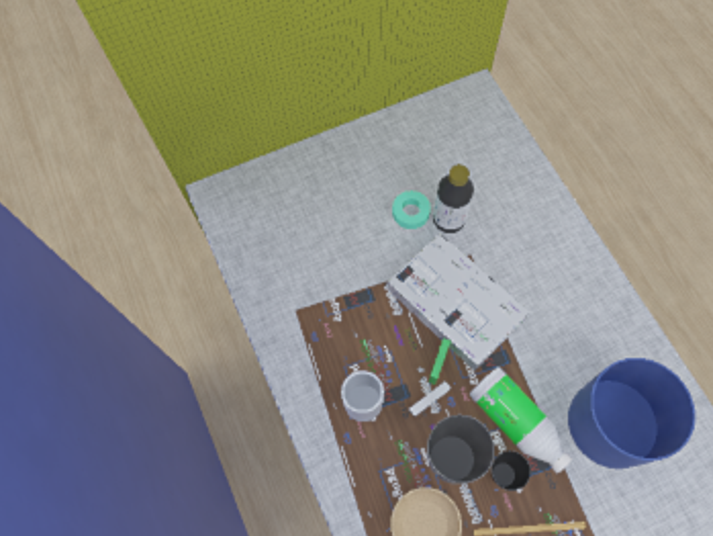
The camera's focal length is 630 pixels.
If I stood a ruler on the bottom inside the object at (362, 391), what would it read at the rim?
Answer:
66 millimetres
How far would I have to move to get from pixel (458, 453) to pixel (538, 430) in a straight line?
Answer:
121 millimetres
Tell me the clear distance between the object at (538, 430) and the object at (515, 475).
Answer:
15 millimetres
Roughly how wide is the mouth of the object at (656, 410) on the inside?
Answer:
131 millimetres
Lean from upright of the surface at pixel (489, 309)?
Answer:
90°
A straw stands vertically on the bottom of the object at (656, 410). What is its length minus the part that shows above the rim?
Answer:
110 millimetres
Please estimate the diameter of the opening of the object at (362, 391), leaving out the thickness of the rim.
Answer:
52 millimetres
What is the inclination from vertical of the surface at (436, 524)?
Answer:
89°
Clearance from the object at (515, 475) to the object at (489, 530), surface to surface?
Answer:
52 millimetres
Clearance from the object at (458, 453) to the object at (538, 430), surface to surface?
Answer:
40 millimetres
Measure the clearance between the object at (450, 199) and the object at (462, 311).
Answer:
21 millimetres
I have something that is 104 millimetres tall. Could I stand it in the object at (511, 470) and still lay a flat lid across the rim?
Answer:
no
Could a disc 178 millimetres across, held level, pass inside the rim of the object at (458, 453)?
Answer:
no
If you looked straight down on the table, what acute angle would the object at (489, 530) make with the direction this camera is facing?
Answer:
89°
